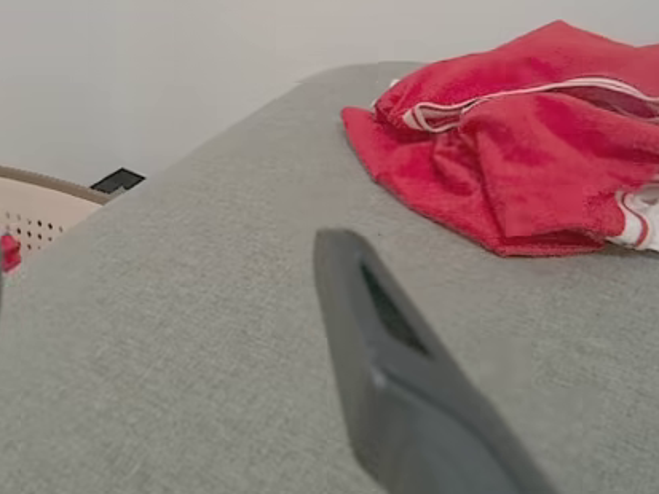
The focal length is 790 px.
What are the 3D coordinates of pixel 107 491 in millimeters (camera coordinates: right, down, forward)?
(-73, 81, 262)

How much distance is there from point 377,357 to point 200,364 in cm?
22.7

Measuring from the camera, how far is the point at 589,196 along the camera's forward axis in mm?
365

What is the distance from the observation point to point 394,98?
414 millimetres

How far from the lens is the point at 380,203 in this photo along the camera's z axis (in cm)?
38.8

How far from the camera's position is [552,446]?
29.0 cm

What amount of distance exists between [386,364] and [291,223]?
0.286 metres

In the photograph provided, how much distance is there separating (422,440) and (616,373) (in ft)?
0.837

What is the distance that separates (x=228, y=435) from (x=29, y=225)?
0.619 meters

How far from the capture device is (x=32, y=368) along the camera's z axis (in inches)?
11.73

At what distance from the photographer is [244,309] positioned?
12.78 inches

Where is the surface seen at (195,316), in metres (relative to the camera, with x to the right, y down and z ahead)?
(-0.055, 0.028, 0.321)

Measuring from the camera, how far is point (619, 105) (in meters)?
0.378

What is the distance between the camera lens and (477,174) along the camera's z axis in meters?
0.379

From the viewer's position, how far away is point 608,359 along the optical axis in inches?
12.59

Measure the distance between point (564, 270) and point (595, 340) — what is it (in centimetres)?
3.8

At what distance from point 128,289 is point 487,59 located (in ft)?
0.669

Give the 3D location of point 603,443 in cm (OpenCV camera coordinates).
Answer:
(8.9, 6.4, 29.3)
